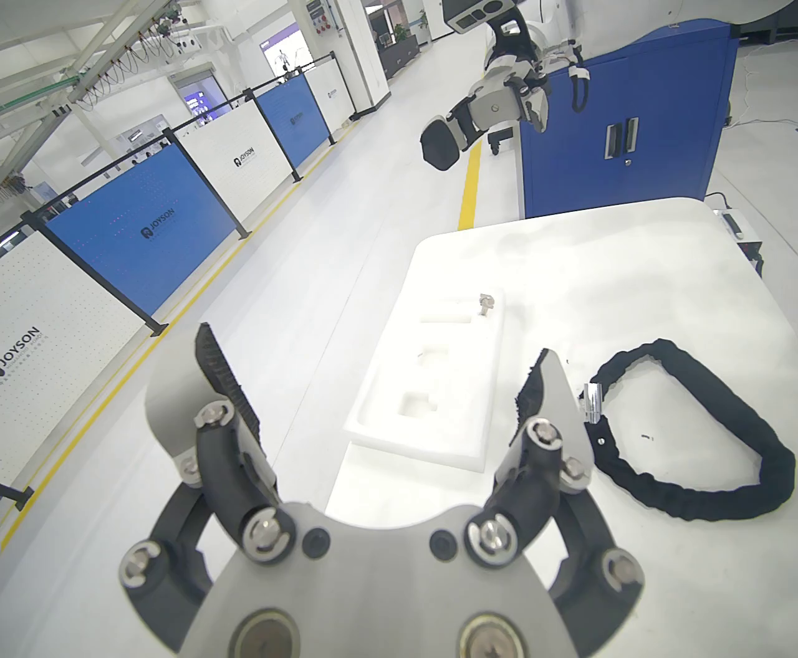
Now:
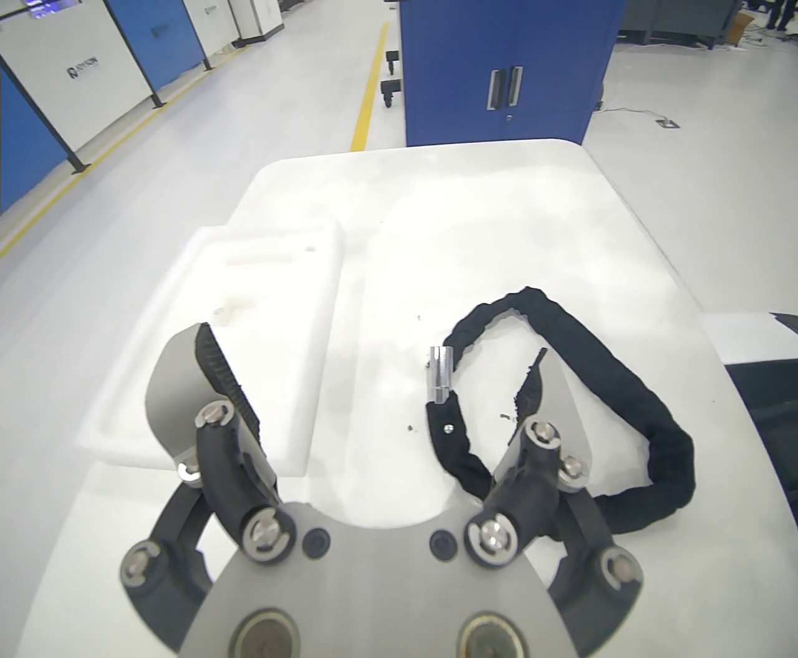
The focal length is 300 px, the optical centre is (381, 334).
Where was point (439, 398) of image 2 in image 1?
[592, 419]
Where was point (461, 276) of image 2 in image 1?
[599, 329]
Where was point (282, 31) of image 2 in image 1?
[390, 99]
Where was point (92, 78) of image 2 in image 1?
[251, 164]
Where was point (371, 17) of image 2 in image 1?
[466, 71]
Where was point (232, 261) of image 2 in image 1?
[421, 320]
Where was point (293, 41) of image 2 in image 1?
[400, 106]
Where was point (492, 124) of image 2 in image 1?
[612, 172]
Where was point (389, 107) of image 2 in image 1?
[496, 154]
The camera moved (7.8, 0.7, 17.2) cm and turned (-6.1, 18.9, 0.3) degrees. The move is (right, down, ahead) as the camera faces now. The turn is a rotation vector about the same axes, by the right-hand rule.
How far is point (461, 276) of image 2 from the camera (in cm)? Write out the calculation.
Match in image 1: (599, 329)
Lens distortion: small
With the camera's turn undone = (599, 329) rotated by (6.1, -18.9, -0.3) degrees = (474, 299)
Disparity in y = 299 - 276 = 23 px
Pixels from centre = 299 - 334 = -35 px
Depth = (focal length * move down - pixels from centre * move ahead) / disparity = (300 * 0.7 - (-35) * 17.2) / 23 = (210 - (-602)) / 23 = 812 / 23 = 35.3 cm
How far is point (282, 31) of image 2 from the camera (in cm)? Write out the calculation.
Match in image 1: (390, 99)
Lens distortion: too large to triangulate
Depth by eye: about 500.1 cm
